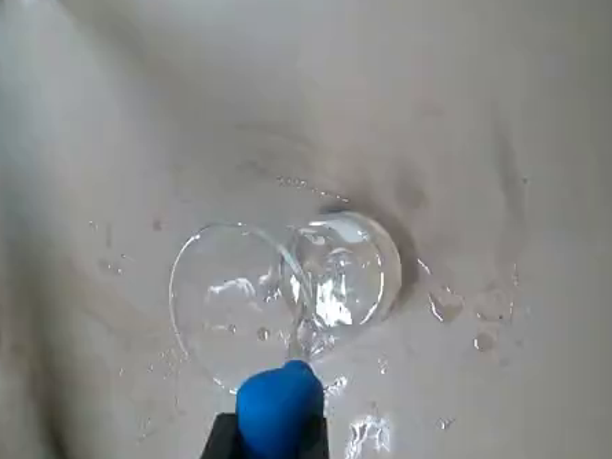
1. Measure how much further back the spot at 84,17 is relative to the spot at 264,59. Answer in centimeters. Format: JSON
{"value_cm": 9.6}
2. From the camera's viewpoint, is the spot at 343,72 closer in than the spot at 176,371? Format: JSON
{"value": true}
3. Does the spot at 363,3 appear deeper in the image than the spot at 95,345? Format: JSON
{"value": false}
